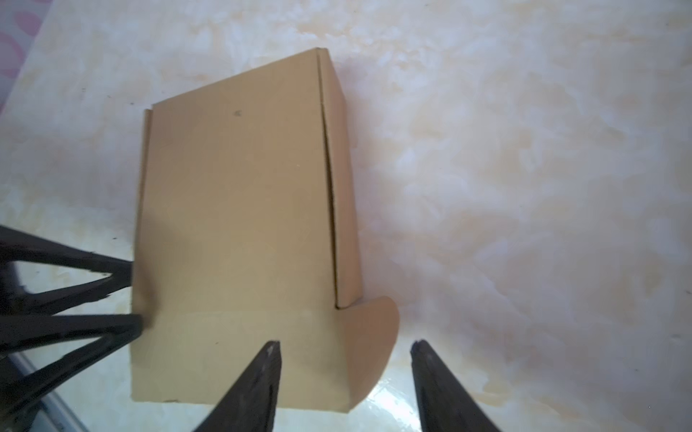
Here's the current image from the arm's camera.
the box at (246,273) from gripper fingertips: 7.9cm
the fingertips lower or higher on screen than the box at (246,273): lower
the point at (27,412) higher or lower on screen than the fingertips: lower
